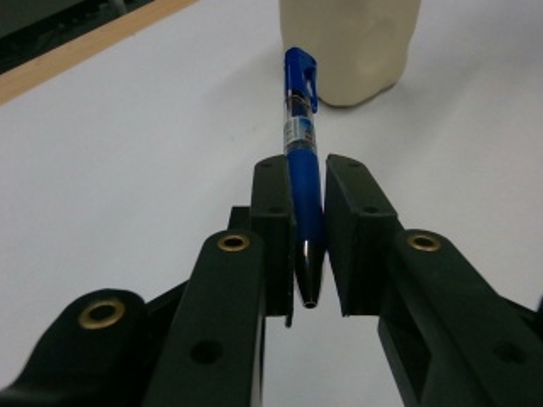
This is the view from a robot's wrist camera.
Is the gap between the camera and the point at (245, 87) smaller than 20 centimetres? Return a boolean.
false
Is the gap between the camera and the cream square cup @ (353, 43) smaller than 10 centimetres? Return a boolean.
false
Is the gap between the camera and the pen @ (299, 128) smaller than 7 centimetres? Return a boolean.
false
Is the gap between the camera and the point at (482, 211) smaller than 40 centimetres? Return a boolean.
true
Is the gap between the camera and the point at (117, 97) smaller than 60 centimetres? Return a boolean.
true
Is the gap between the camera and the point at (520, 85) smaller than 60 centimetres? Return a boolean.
true
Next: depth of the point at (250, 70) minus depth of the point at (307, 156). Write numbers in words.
twenty-one centimetres
